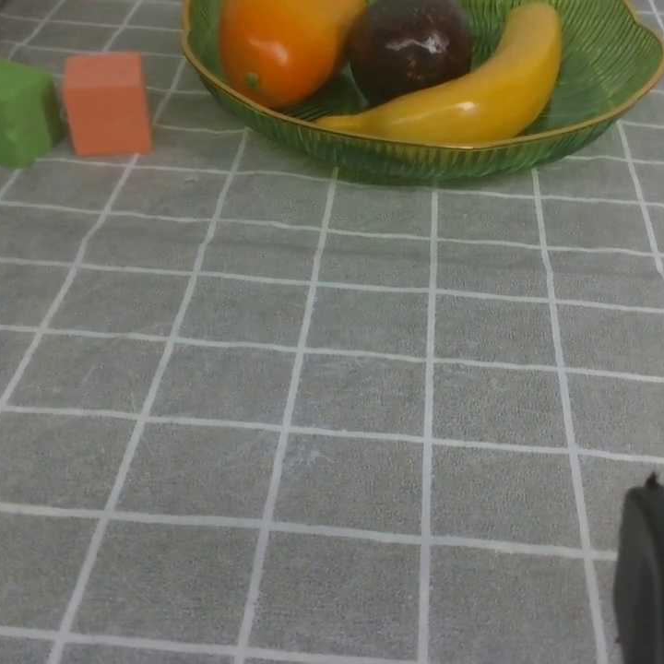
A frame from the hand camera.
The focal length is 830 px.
Width-wise, the orange cube near (103, 88) comes in at 4 centimeters.
